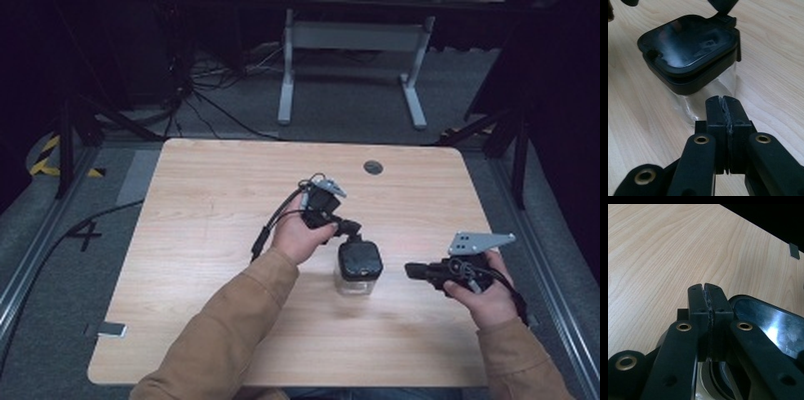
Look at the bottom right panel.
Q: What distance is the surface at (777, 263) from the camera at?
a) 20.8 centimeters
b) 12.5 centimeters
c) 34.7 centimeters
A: c)
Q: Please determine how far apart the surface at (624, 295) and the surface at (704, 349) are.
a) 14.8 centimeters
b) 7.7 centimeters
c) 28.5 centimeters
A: a)
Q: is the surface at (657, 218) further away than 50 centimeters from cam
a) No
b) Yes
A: a)
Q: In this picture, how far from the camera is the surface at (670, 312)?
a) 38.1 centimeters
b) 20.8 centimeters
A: b)
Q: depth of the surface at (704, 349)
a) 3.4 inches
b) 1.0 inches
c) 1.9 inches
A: a)
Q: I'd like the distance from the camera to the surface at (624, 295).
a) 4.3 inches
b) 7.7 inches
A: b)
